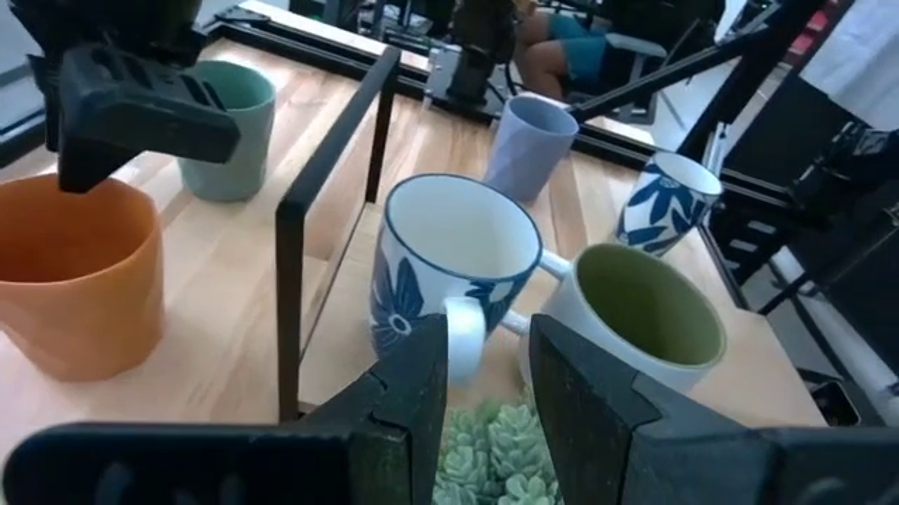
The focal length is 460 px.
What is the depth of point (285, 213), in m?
0.168
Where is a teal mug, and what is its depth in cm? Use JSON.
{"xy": [229, 181], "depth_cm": 40.1}
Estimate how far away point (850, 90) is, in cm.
234.3
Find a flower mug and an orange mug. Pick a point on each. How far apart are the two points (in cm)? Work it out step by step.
Flower mug: pixel (460, 246), depth ≈ 25.7 cm
Orange mug: pixel (79, 239), depth ≈ 27.6 cm
Offset in the image plane ≈ 23.3 cm
Depth offset = 27.6 - 25.7 = 1.9 cm
Distance = sqrt(offset in the image plane^2 + depth offset^2) = sqrt(23.3^2 + 1.9^2) = 23.4 cm
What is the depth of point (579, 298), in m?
0.249
